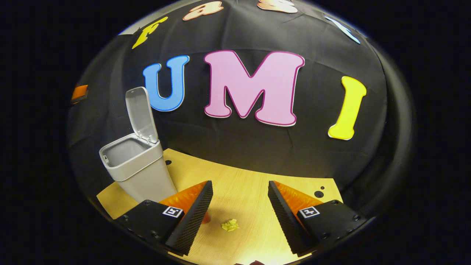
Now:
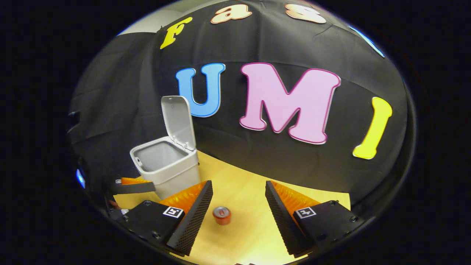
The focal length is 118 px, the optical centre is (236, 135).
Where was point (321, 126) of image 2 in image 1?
[288, 106]
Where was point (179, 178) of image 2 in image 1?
[145, 173]
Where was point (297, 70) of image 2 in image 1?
[259, 54]
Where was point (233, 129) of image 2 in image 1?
[199, 120]
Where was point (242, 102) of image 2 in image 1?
[206, 91]
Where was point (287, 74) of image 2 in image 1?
[250, 59]
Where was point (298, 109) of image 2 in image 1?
[263, 91]
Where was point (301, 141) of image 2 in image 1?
[269, 124]
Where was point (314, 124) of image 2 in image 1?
[281, 105]
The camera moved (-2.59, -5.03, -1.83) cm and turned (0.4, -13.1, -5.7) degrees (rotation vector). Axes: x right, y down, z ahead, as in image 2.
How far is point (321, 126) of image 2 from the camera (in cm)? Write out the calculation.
Same point in image 1: (288, 106)
Lens distortion: too large to triangulate
Estimated depth ≈ 32.9 cm
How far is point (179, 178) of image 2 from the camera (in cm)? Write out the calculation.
Same point in image 1: (145, 173)
Lens distortion: too large to triangulate
Estimated depth ≈ 29.6 cm
